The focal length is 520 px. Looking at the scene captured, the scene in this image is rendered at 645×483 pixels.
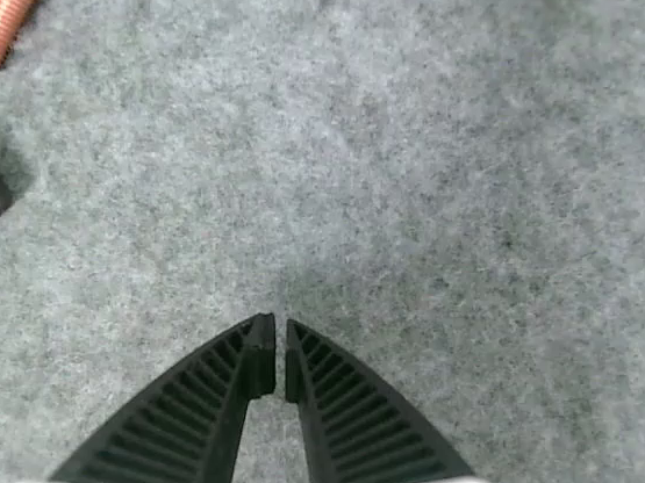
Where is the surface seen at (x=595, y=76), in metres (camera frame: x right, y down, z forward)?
(0.073, -0.044, 0.142)

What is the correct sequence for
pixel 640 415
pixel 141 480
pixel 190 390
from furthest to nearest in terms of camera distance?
pixel 640 415 > pixel 190 390 > pixel 141 480

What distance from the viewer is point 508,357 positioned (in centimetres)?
13.6

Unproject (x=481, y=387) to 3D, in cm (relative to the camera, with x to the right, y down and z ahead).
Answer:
(4.1, 3.7, 13.5)

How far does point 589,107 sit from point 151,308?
129 mm

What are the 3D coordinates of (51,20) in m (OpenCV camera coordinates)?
(-0.077, -0.063, 0.148)

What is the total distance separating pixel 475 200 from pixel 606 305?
0.140 feet

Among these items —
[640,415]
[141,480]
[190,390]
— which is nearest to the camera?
[141,480]

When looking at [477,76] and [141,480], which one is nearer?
[141,480]

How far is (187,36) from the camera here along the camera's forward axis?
0.147 meters

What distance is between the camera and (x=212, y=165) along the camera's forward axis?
143mm

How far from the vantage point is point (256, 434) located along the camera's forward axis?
0.135 metres

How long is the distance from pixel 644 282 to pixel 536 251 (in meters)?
0.028

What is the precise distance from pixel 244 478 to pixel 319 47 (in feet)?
0.383

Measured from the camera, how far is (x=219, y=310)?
0.139m

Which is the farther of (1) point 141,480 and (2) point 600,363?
(2) point 600,363

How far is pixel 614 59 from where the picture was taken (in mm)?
143

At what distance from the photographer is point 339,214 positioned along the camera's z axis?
0.141 metres

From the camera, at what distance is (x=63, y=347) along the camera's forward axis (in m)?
0.139

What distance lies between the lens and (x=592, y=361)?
0.135 m

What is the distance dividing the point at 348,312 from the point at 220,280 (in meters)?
0.035

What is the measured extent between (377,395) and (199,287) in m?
0.061
